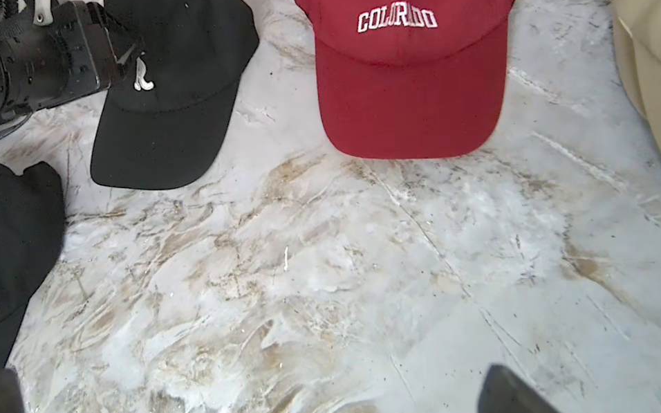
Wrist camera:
<question>Under 37 inches from the camera, point (339, 38)? Reply YES or NO.</question>
<answer>YES</answer>
<question>how far between the table @ (315, 288) and point (339, 38)
Answer in inches. Just the number.</question>
<answer>8.1</answer>
<question>What's the 3D distance point (301, 9) to point (61, 332) (inches)? Just the number.</question>
<answer>15.5</answer>
